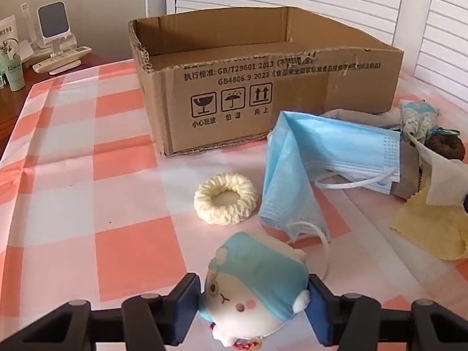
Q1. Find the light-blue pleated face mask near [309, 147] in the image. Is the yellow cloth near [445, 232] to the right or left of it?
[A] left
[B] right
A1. B

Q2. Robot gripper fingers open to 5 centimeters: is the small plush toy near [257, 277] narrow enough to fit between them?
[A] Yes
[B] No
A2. A

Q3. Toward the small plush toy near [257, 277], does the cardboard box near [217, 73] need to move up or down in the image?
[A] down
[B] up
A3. A

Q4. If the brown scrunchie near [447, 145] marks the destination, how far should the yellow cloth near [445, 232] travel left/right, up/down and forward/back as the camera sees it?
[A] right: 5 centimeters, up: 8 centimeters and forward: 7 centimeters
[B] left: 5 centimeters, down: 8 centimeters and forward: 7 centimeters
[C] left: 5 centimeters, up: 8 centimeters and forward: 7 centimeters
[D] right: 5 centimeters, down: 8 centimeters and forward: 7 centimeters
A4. A

